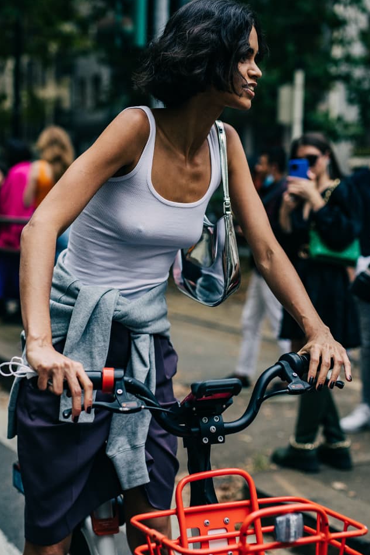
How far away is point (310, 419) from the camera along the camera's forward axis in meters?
4.69

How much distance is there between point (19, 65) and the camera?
1495 cm

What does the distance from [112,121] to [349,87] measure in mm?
15165

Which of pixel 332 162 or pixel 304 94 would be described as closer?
pixel 332 162

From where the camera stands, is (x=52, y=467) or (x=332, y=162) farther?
(x=332, y=162)

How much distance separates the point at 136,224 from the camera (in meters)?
2.19

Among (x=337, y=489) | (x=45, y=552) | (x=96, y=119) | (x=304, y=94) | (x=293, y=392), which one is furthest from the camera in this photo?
(x=96, y=119)

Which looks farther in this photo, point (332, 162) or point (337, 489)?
point (332, 162)

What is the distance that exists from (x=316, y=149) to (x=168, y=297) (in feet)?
25.4

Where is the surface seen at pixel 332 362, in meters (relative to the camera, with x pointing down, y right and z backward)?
(0.20, 0.35, -2.06)

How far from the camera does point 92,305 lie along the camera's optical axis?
224 centimetres

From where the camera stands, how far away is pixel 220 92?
2.14 m

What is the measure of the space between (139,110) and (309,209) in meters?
3.09

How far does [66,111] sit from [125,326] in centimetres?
4490

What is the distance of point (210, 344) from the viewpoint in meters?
9.03

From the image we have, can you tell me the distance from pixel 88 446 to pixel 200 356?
6.08 m

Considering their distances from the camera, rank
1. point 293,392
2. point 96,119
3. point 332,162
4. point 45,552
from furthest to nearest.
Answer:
1. point 96,119
2. point 332,162
3. point 45,552
4. point 293,392

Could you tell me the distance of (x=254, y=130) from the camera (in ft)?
108

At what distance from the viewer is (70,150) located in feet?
26.5

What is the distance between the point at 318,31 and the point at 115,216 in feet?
46.9

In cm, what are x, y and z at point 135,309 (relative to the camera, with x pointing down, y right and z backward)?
(9, -13, -231)

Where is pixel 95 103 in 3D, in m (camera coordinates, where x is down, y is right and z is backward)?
(-4.16, -2.14, -20.53)

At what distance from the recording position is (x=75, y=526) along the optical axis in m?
2.29
